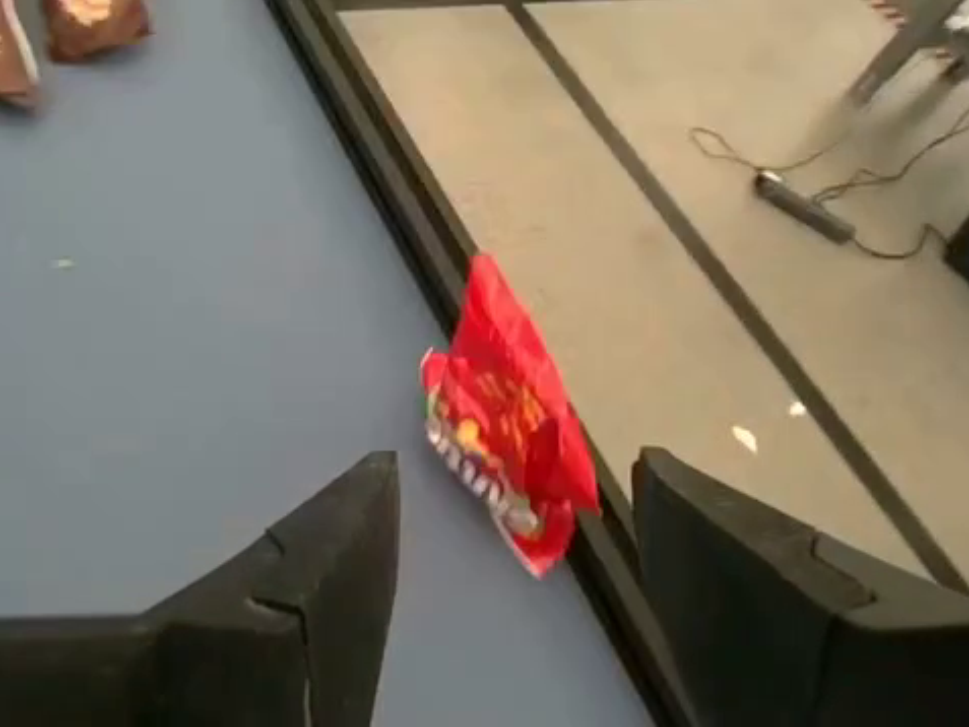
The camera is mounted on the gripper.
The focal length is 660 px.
[request] Looking at this frame, how far are the fingertips from the red candy wrapper?
a. 3.9 cm b. 7.1 cm c. 2.1 cm
[reply] b.
